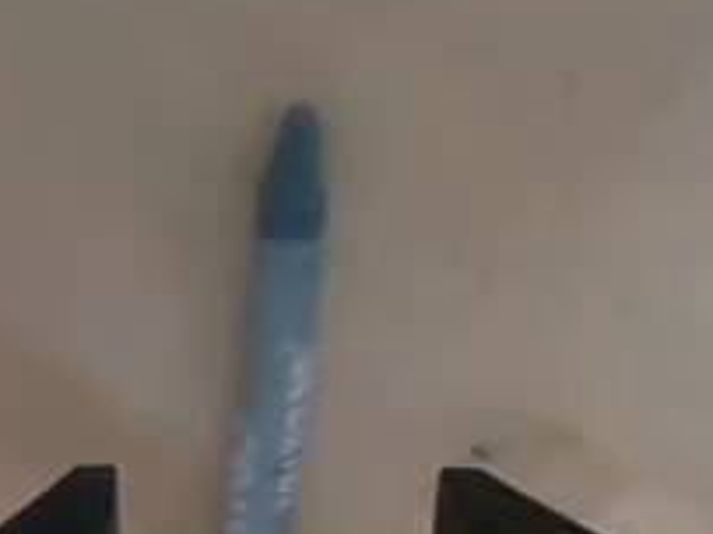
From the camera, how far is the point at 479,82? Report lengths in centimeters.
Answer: about 11.8 centimeters
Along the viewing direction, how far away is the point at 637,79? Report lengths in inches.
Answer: about 4.7 inches
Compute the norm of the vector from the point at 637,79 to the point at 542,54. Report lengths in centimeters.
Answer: about 1.0 centimeters
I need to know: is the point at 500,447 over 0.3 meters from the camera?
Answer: no
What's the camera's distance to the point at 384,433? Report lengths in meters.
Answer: about 0.137 meters
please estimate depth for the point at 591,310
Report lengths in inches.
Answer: about 5.1 inches
